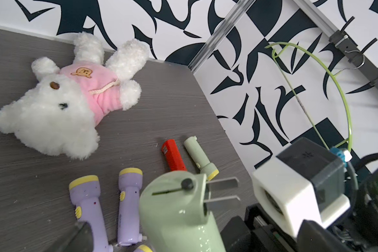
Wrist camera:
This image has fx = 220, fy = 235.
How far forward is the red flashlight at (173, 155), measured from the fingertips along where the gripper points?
366 millimetres
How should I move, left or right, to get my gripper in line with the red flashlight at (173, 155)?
Left
